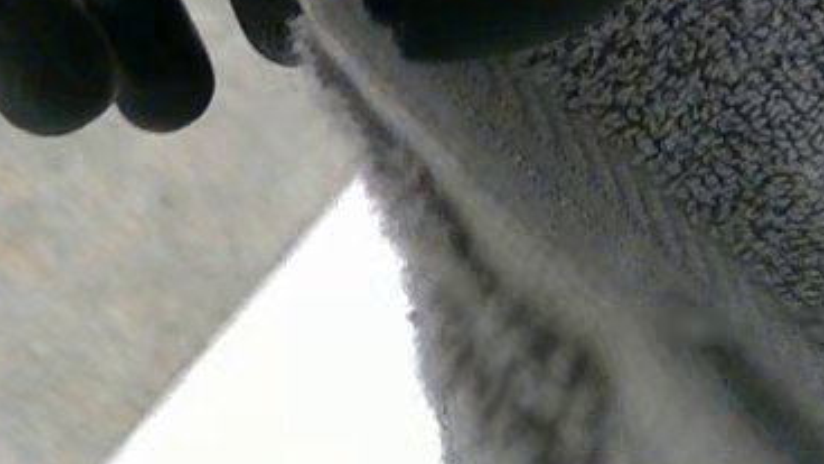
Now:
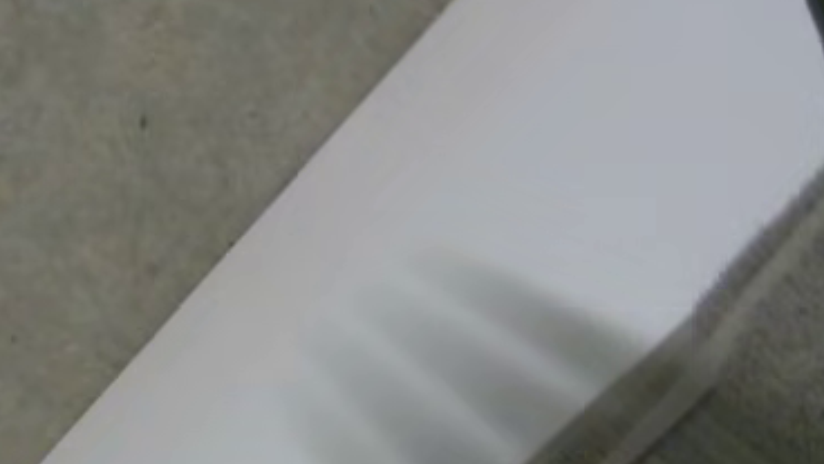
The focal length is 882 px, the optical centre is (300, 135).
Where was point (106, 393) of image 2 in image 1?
[133, 436]
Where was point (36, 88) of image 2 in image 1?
[77, 173]
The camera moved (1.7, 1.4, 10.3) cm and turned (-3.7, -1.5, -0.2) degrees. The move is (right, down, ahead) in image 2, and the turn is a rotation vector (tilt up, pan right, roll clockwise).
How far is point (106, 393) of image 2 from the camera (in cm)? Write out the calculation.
In image 1: (133, 436)
Lens distortion: small
With the camera's turn undone = (133, 436) rotated by (3.7, 1.5, 0.2) degrees = (159, 372)
Disparity in x = 159 - 106 = 53 px
Pixels from centre = 159 - 300 = -141 px
Depth = (focal length * move right - pixels from centre * move ahead) / disparity = (882 * 1.7 - (-141) * 10.3) / 53 = (1499.4 - (-1452.3)) / 53 = 2951.7 / 53 = 55.7 cm
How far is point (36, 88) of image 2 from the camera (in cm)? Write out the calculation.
In image 1: (77, 173)
Lens distortion: small
With the camera's turn undone = (77, 173) rotated by (3.7, 1.5, 0.2) degrees = (102, 115)
Disparity in x = 102 - 36 = 66 px
Pixels from centre = 102 - 300 = -198 px
Depth = (focal length * move right - pixels from centre * move ahead) / disparity = (882 * 1.7 - (-198) * 10.3) / 66 = (1499.4 - (-2039.4)) / 66 = 3538.8 / 66 = 53.6 cm
